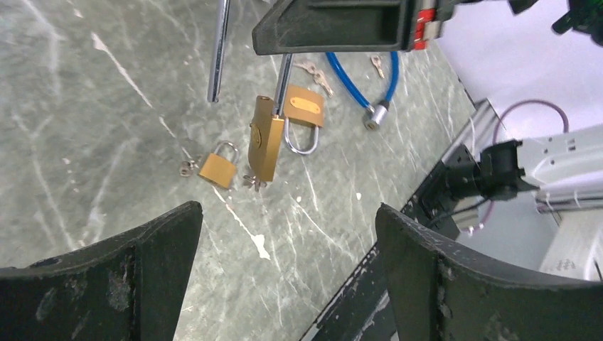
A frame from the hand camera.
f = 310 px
(1) Which is safer from a crop that removes the top part of the photo, the key at (319, 76) or the brass padlock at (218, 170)?
Solution: the brass padlock
(2) Suppose someone exchanges the positions of the brass padlock and the key at (319, 76); where would the key at (319, 76) sit relative to the brass padlock in the photo, left or right?
Solution: left
(3) Which word, left or right, makes 'the brass padlock is not to the ___ of the gripper' true from the camera's view?
Solution: right
(4) Suppose the picture is drawn on a screen starting at its bottom row. Which shows up first, the brass padlock or the key at (319, 76)?
Solution: the brass padlock
